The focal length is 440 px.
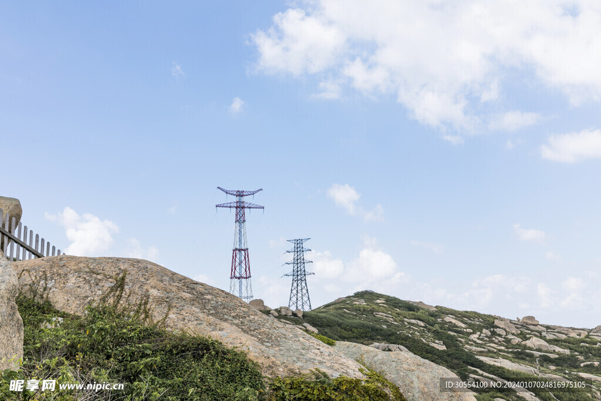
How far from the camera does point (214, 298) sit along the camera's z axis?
927 centimetres

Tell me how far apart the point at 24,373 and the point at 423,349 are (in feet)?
50.1

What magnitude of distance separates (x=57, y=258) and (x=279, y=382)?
21.7 feet

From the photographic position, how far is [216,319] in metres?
8.24

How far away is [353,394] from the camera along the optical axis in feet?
22.5

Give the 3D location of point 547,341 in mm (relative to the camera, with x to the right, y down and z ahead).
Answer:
(16068, 9187, 28438)

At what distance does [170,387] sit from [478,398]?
8.93m

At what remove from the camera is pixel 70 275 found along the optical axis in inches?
369

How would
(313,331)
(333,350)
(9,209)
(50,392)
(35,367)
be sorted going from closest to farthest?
(50,392) < (35,367) < (333,350) < (9,209) < (313,331)

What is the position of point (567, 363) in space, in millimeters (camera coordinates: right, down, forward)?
(14311, 8734, 23438)

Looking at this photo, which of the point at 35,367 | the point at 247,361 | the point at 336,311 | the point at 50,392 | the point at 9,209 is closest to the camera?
the point at 50,392

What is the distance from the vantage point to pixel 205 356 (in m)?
6.82

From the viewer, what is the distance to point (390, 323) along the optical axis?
85.8ft

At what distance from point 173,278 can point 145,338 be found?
9.46 feet

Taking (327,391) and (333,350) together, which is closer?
(327,391)

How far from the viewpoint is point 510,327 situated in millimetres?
30297

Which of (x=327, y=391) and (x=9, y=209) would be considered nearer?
(x=327, y=391)

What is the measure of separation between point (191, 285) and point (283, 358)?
324 cm

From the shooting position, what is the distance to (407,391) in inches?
388

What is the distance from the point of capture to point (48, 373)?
17.5 ft

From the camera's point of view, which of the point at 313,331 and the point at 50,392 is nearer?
the point at 50,392

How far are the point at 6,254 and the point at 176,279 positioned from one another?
609 centimetres

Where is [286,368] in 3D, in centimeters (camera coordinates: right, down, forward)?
(-23, 274, 715)
